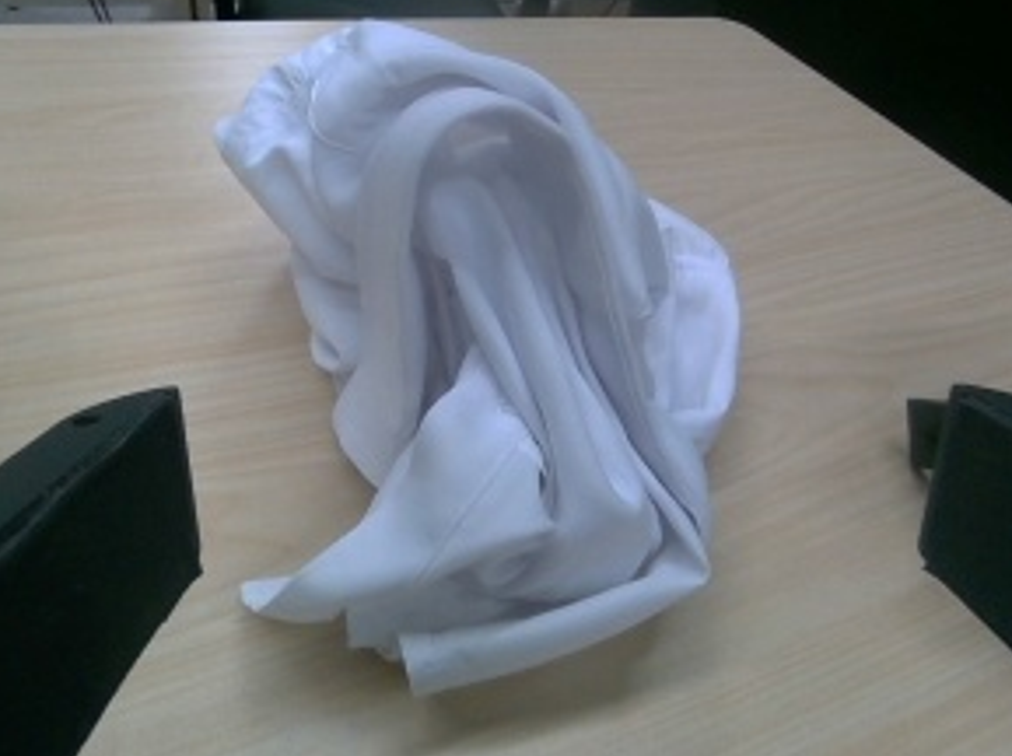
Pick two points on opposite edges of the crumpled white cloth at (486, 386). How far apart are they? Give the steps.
Physical size ≈ 14.6 cm
Endpoints: (468, 51), (502, 673)
Apparent size = sqrt((502 - 468)^2 + (673 - 51)^2) = 623 px
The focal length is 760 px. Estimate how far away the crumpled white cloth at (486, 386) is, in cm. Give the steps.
Depth = focal length * physical size / apparent size = 760 * 14.6 / 623 = 17.8 cm
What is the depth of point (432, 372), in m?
0.193
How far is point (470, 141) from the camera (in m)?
0.172
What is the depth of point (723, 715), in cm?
19.4
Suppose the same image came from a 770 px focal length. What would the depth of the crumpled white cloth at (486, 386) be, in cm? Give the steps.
Depth = focal length * physical size / apparent size = 770 * 14.6 / 623 = 18.0 cm
